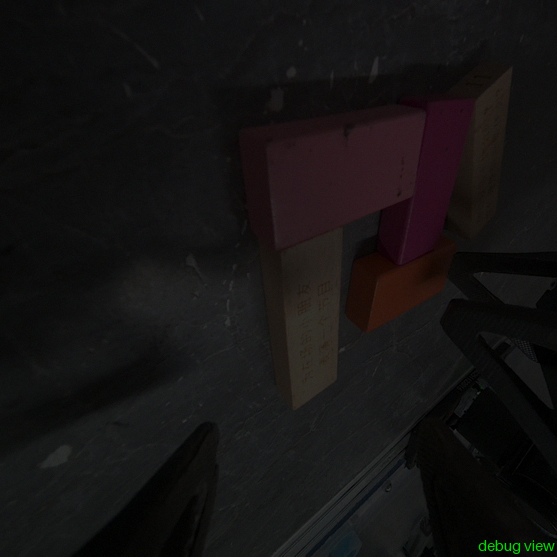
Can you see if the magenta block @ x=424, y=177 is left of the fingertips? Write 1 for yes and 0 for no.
0
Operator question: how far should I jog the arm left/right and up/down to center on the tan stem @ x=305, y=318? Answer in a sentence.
Shift 0.5 centimeters to the left and 2.4 centimeters up.
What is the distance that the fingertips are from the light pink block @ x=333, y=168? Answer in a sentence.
The gap is 7.7 centimeters.
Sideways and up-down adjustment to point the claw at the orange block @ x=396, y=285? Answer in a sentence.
Move 3.4 centimeters to the right and 2.0 centimeters up to align with the orange block @ x=396, y=285.
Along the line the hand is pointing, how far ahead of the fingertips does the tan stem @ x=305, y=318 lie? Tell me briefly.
Roughly 2.7 centimeters.
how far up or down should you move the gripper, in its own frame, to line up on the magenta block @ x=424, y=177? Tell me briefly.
Estimate: 6.3 centimeters up.
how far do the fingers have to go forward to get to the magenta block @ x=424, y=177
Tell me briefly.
5.6 centimeters along the approach axis.
